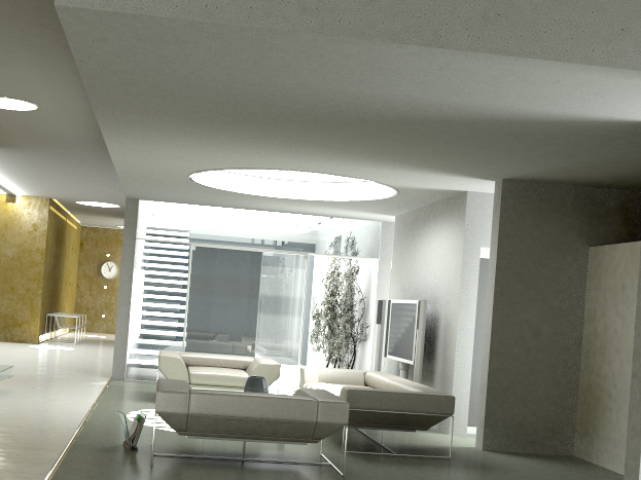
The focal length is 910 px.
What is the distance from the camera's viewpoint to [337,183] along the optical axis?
1192 centimetres

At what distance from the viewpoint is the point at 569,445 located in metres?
9.16

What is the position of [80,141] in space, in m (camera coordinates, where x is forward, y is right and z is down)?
(12.37, -3.26, -1.34)

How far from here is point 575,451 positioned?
30.0ft

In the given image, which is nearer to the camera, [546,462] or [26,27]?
[26,27]

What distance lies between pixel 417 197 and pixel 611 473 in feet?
13.6

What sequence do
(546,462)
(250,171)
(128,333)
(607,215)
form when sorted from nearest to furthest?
(546,462), (607,215), (250,171), (128,333)

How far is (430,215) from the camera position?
37.9 ft

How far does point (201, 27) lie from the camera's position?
4849 millimetres

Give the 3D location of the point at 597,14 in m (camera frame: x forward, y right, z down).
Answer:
(5.12, 1.50, -1.22)

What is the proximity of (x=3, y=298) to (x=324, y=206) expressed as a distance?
33.7 feet

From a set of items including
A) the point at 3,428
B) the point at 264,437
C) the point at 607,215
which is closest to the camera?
the point at 264,437

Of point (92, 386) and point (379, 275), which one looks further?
point (379, 275)

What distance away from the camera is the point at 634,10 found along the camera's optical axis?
5159 mm

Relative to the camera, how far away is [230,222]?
13751 millimetres

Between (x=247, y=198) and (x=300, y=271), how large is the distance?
1.85 metres

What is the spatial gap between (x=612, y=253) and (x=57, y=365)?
957cm

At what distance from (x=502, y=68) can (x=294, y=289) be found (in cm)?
883

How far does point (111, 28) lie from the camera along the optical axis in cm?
496

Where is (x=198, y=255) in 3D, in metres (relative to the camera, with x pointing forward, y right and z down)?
(13.59, -1.83, 0.23)

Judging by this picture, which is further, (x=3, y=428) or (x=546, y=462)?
(x=546, y=462)

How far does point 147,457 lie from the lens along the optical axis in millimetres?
7009

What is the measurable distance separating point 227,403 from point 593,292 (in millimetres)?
4176
